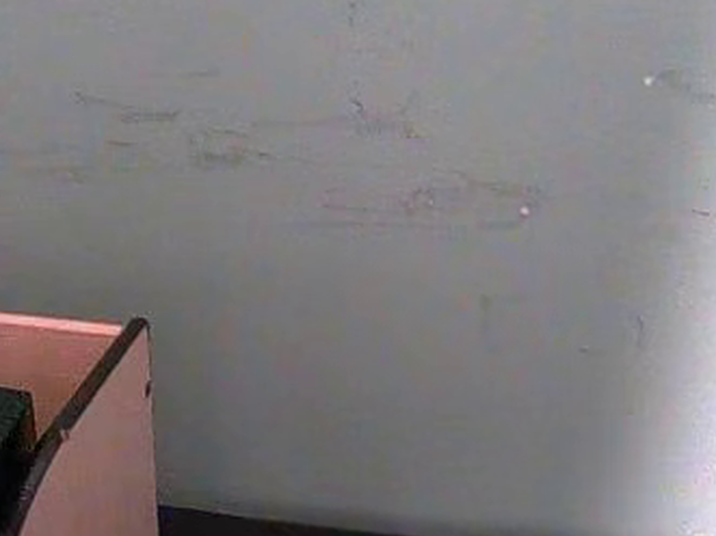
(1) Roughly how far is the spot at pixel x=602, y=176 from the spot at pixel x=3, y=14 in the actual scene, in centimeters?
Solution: about 23.5 centimeters
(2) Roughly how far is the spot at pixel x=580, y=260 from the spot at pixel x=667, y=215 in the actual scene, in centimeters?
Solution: about 3.6 centimeters
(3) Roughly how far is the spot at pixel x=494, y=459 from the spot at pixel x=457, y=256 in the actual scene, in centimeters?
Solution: about 9.9 centimeters
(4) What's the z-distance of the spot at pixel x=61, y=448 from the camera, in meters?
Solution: about 0.201 meters
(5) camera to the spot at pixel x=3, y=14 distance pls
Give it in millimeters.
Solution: about 324 millimeters
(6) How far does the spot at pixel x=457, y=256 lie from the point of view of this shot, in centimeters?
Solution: about 34.8 centimeters
